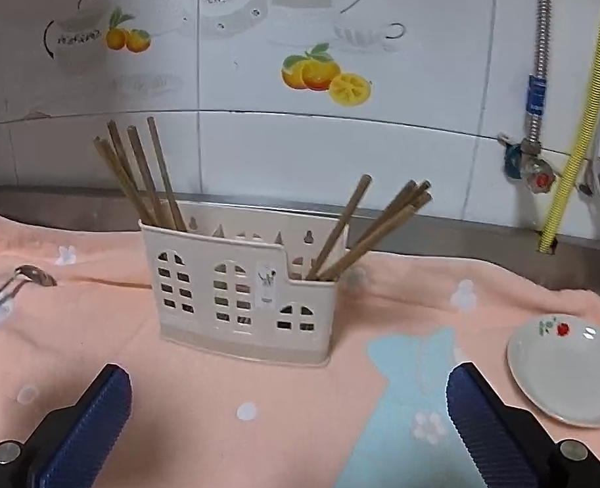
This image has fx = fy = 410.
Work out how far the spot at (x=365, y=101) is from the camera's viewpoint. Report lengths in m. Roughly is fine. Close to 0.43 m.
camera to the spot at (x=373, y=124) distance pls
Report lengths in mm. Roughly 440 mm from the viewpoint.
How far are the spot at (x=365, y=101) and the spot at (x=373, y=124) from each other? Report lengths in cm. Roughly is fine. 3 cm or so.
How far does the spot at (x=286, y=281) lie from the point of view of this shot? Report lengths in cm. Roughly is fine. Approximately 36 cm.
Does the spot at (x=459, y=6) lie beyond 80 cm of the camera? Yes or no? no
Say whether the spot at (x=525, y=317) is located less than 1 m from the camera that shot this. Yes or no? yes
